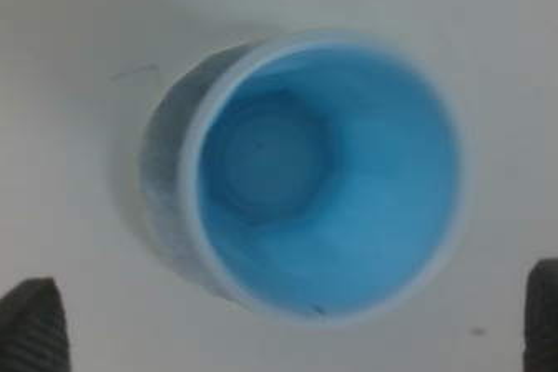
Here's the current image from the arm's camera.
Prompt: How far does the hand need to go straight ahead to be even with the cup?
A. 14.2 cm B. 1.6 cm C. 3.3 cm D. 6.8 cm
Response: A

